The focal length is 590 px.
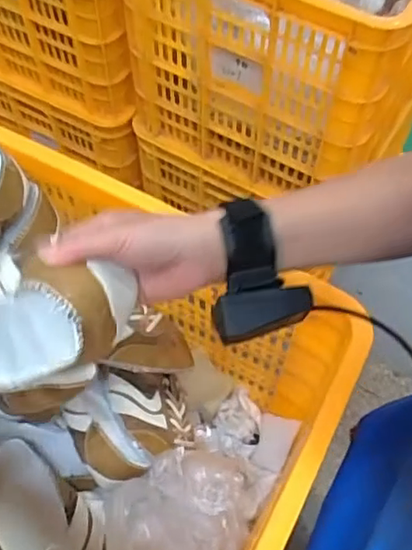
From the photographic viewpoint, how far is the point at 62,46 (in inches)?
39.36

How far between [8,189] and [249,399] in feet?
1.508

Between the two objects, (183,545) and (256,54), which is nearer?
(183,545)

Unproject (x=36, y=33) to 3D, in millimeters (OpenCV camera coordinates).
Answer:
(-284, -406, 1002)

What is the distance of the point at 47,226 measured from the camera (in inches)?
25.66

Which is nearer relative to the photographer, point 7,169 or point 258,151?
point 7,169

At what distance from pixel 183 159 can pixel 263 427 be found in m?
0.503

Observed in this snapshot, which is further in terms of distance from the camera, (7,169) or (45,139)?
(45,139)

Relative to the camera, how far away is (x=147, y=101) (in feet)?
3.284

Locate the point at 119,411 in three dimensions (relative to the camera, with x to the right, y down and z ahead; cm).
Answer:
(-10.4, 16.4, 71.5)

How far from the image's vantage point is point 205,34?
81.1 centimetres

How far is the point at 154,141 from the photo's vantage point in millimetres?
1074

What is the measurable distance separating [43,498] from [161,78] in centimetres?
63.7

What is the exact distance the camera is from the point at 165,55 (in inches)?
35.66

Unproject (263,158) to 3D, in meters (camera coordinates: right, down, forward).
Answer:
(0.094, -0.191, 0.961)

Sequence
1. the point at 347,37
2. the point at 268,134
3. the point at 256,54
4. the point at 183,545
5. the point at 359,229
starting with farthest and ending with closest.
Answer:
1. the point at 268,134
2. the point at 256,54
3. the point at 347,37
4. the point at 183,545
5. the point at 359,229

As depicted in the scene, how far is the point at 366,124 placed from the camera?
820 mm

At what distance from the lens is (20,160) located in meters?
0.644

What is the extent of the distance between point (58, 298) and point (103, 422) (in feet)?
1.195

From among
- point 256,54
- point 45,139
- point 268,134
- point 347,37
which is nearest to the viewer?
point 347,37

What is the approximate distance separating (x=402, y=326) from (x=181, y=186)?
19.38 inches

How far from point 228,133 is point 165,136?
0.138m

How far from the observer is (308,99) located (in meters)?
0.800
